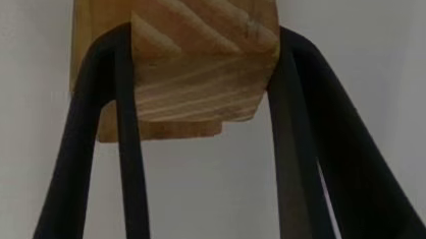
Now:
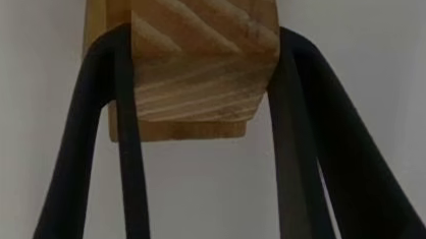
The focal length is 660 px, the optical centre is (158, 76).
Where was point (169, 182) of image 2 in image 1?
[167, 181]
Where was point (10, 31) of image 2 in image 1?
[9, 42]
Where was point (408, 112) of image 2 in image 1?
[387, 113]
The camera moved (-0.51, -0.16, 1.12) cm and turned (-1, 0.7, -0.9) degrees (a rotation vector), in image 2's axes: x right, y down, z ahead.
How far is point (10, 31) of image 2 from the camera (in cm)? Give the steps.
Match in image 1: (9, 42)
Lens distortion: small
Corrected for the turn = (9, 42) rotated by (1, -0.7, 0.9) degrees = (1, 28)
Shift in x = 1 - 10 = -9 px, too small to triangulate
Estimated depth ≈ 17.2 cm
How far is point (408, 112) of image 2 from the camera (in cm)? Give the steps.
Match in image 1: (387, 113)
Lens distortion: small
Corrected for the turn = (387, 113) rotated by (1, -0.7, 0.9) degrees = (377, 105)
Shift in x = 377 - 408 = -31 px
Pixels from centre = 377 - 158 = 219 px
Depth = (focal length · move right - pixels from centre · move ahead) / shift = (660 · (-0.51) - 219 · 1.12) / (-31) = (-336.6 - 245.28) / (-31) = -581.88 / (-31) = 18.8 cm
